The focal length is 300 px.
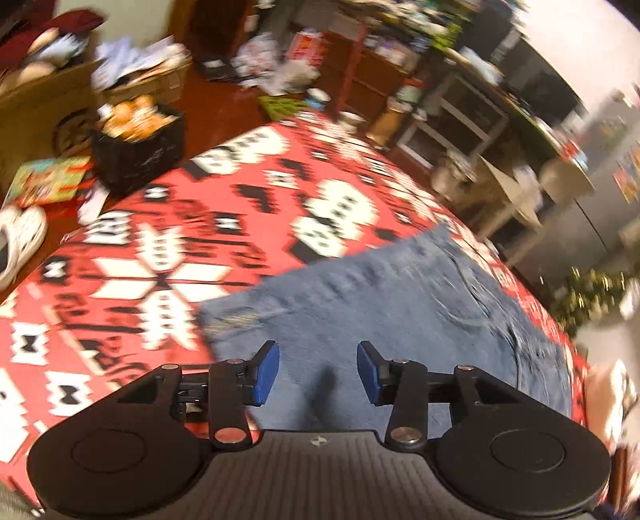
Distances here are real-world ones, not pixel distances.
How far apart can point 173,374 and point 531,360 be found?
16.15 inches

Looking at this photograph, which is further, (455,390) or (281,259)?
(281,259)

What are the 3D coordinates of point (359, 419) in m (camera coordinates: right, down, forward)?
(0.026, 0.093, 0.182)

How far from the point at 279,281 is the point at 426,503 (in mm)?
186

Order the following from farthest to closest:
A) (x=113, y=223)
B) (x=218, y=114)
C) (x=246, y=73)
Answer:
(x=246, y=73), (x=218, y=114), (x=113, y=223)

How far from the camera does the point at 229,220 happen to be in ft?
0.78

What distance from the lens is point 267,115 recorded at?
1.33m

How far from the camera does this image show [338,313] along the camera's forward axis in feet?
0.73

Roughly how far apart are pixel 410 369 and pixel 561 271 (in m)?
2.01

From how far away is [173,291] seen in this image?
0.18 metres

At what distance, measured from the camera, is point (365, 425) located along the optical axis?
0.18m

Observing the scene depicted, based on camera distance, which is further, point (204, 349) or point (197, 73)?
point (197, 73)

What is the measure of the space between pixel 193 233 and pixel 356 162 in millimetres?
254

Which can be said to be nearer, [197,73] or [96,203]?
[96,203]

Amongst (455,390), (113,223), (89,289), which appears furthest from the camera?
(113,223)

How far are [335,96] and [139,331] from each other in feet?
5.91

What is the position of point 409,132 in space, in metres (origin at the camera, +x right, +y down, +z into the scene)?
(0.595, -0.971, 1.734)

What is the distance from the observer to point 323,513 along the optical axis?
1.53 inches

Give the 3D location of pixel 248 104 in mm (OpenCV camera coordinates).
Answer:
(-371, -915, 1339)

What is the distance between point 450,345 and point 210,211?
0.814 feet

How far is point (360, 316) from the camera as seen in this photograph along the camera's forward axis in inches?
9.12

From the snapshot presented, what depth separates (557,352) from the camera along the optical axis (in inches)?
14.36

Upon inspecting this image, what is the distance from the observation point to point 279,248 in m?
0.24
